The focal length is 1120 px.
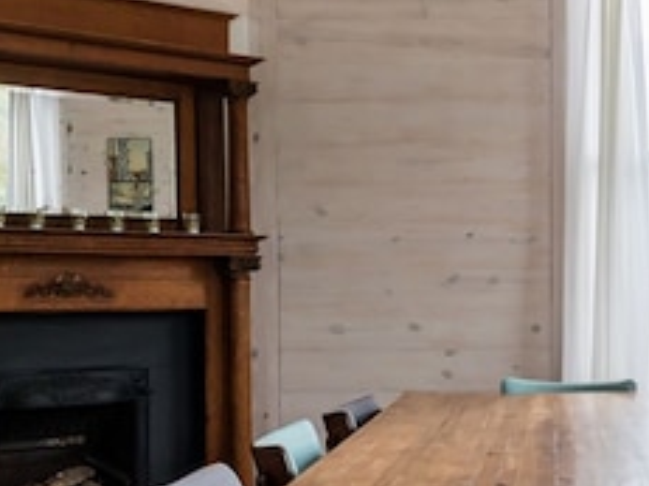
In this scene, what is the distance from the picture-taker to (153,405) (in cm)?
492

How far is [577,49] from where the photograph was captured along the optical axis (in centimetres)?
503

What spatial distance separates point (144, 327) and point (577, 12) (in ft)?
7.69

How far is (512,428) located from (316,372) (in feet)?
7.75

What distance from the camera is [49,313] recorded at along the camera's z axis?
15.3ft

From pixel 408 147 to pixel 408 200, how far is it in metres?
0.24

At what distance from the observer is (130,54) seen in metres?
4.80

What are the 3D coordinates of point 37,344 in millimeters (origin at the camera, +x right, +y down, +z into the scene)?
(-1113, 412, 4664)

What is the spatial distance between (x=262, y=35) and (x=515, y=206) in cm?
138

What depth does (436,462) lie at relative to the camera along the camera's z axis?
2.36 meters

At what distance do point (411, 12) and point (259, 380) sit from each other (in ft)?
5.96

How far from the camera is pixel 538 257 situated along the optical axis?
5082 millimetres

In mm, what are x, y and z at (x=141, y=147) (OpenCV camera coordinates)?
(-743, -387, 4956)

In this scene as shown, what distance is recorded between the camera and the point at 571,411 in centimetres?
324

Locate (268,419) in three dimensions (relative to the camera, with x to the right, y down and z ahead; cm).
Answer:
(-25, 82, 521)

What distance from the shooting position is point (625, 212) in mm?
4892

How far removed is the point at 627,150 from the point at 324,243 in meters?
1.44

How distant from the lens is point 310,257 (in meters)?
5.24
